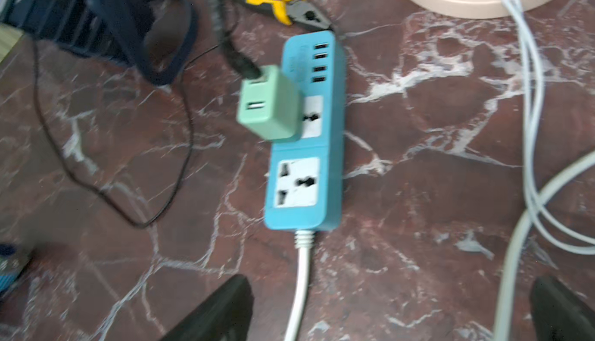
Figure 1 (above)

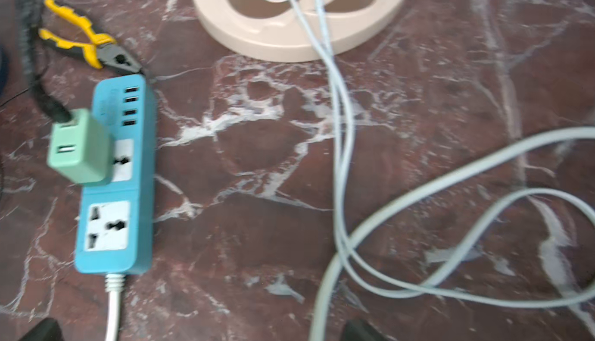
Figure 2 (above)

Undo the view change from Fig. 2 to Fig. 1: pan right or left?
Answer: Right
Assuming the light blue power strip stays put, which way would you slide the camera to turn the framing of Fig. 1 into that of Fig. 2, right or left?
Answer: Right
